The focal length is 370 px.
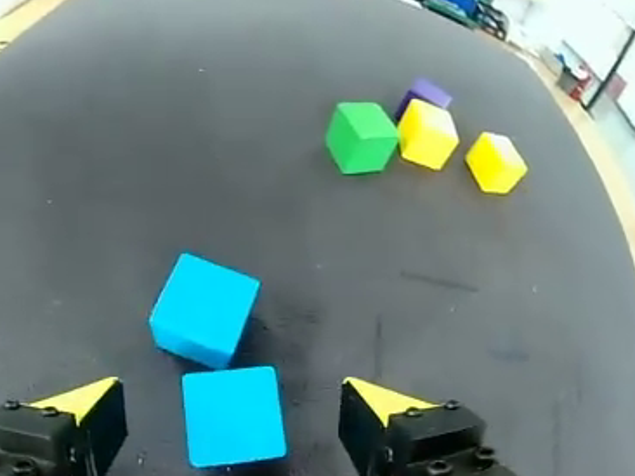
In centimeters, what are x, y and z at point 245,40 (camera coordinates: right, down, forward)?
(-5.4, -16.8, 27.5)

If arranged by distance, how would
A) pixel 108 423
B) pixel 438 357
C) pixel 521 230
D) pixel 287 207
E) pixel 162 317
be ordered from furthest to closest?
1. pixel 521 230
2. pixel 287 207
3. pixel 438 357
4. pixel 162 317
5. pixel 108 423

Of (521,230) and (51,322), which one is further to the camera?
(521,230)

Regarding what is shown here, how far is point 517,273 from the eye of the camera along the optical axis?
21.2 centimetres

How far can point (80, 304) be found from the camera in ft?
0.420

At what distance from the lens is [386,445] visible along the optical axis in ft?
0.240

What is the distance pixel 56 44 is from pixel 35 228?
205 millimetres

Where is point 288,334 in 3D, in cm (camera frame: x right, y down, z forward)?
(-1.1, 4.0, 15.0)

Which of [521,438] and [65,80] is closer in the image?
[521,438]

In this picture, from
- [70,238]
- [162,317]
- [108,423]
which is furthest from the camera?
[70,238]

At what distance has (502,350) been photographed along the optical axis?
177 mm

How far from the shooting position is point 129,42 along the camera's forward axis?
0.241 meters

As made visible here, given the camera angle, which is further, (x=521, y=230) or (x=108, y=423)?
(x=521, y=230)

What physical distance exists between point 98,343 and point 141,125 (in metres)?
0.131

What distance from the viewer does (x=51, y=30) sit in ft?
0.774

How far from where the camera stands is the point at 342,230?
18.8 cm

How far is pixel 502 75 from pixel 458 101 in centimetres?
17.3

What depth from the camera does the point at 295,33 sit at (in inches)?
11.95

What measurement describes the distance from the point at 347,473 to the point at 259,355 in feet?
0.202

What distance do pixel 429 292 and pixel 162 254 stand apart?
5.20 inches

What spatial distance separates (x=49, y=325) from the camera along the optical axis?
4.67 inches

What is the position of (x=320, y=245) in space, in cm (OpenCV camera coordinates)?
(0.1, 0.4, 17.9)

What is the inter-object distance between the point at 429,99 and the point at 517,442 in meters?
0.222
